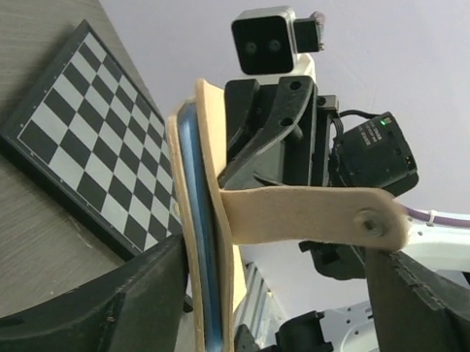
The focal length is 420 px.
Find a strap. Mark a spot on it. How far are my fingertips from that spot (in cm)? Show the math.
Where the fingertips would meet: pixel (274, 243), depth ≈ 14.9 cm
Strap: pixel (309, 214), depth ≈ 12.4 cm
Ahead = object depth − fingertip depth = 12.4 − 14.9 = -2.5 cm
Right of the fingertips ≈ 1.1 cm
Down from the fingertips ≈ -1.2 cm
Straight-line distance = √(ahead² + right² + down²) = √((-2.5)² + 1.1² + (-1.2)²) = 3.0 cm
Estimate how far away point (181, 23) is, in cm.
74.9
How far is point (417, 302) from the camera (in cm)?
9.1
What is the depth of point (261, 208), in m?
0.13
